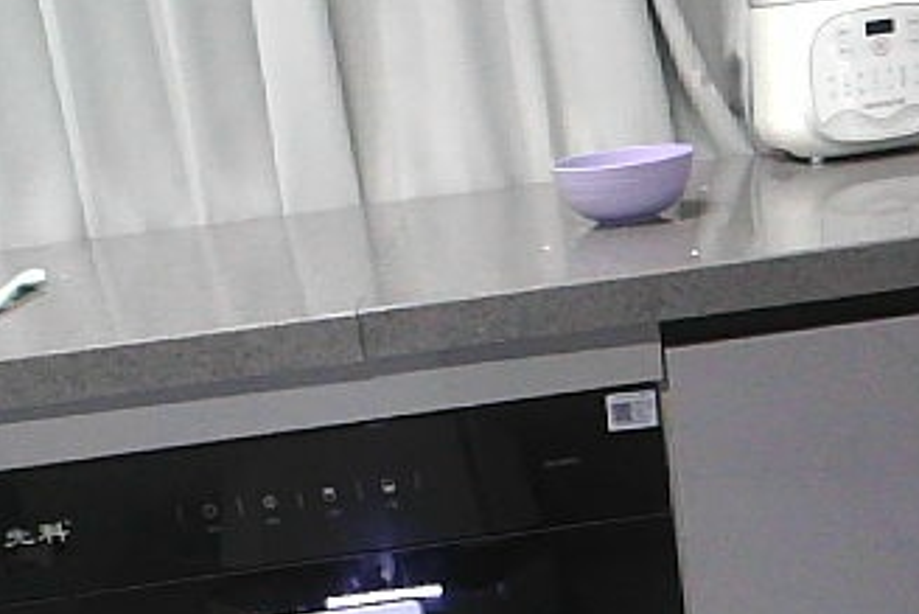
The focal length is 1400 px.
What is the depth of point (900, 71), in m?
1.439
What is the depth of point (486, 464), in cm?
111.0
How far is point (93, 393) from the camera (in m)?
1.061
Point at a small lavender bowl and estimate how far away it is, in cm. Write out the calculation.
Location: (617, 186)
Opposite edges: (560, 191), (689, 179)
Size in the image = √((689 − 560)² + (191 − 179)²) = 130 px
Physical size ≈ 11.5 cm
Distance = focal length × physical size / size in the image = 1400 × 11.5 / 130 = 123.8 cm
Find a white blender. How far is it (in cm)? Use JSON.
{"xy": [847, 46], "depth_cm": 142.7}
